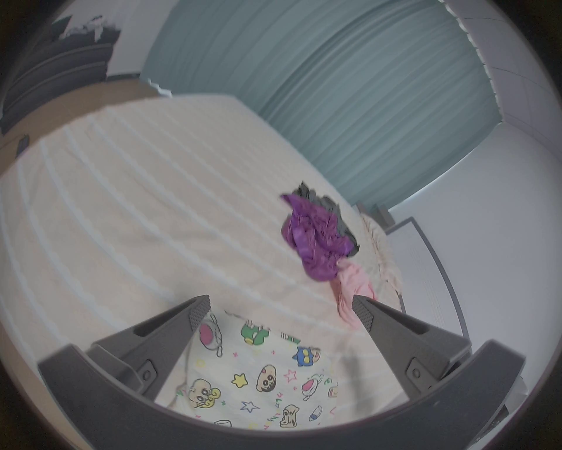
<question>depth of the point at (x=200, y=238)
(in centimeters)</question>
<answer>26.4</answer>
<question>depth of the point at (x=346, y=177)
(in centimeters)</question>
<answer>148.3</answer>
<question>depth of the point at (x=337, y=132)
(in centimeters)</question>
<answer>118.4</answer>
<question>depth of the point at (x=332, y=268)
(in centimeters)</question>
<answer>45.4</answer>
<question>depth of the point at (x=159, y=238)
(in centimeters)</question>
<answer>21.2</answer>
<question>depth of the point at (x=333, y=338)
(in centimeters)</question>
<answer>34.1</answer>
